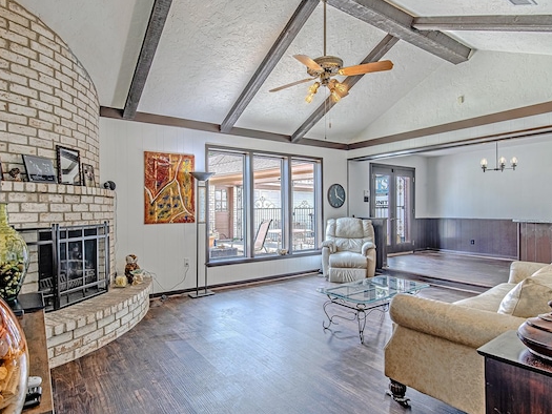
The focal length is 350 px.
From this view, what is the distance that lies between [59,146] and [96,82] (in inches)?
46.1

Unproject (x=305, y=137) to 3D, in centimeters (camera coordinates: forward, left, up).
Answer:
(682, -56, 135)

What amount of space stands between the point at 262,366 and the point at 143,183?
3.12 metres

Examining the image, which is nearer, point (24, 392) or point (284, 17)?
point (24, 392)

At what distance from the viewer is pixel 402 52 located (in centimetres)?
519

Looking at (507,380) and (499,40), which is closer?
(507,380)

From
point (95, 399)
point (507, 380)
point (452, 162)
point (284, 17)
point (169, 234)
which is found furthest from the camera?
point (452, 162)

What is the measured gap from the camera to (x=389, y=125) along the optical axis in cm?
670

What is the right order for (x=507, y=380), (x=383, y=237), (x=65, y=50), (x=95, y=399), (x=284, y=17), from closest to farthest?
(x=507, y=380) < (x=95, y=399) < (x=65, y=50) < (x=284, y=17) < (x=383, y=237)

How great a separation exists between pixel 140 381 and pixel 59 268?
1419 mm

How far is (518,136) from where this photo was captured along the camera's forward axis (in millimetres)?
5237

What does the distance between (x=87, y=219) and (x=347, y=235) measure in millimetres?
4525

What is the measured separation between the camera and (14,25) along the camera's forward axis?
2.90 m

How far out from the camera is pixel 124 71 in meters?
4.08

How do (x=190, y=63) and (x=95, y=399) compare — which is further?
(x=190, y=63)

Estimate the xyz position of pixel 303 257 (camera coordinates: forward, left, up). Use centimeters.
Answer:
(676, -51, -99)

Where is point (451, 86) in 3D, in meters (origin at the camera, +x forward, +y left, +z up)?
(5.71, -2.75, 1.89)

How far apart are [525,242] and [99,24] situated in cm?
700

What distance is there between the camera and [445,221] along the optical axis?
31.2 ft

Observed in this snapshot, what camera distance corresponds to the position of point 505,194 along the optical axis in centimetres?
848

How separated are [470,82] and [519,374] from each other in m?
5.19

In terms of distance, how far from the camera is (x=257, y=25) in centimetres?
406

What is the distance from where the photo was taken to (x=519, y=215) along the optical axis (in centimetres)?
826
